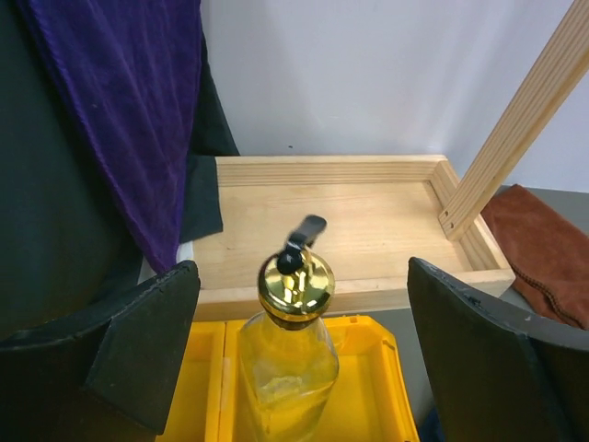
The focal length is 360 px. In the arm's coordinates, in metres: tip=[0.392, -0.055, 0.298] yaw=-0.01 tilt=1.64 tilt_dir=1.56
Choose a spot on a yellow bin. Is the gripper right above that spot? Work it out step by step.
Yellow bin: at (366, 409)
Where the gripper would land: (301, 267)
Error right in the image ≈ 0.094 m
Error up in the image ≈ 0.026 m (as if seen from straight overhead; perspective puts the point's pixel below the landing spot)
Image right, in the arm's axes = (cos(yaw), sin(yaw)) = (cos(-0.01), sin(-0.01)) = (1.000, -0.010)
Image up, in the arm's axes = (-sin(yaw), cos(yaw)) = (0.010, 1.000)
Move = error right · image right + error up · image up = 0.094 · (1.000, -0.010) + 0.026 · (0.010, 1.000) = (0.094, 0.025) m
New position = tip + move = (0.392, -0.055) + (0.094, 0.025) = (0.486, -0.030) m
Distance to move = √(0.094² + 0.025²) = 0.097 m
Lined up (within 0.02 m)? 0.097 ≥ 0.02, so no
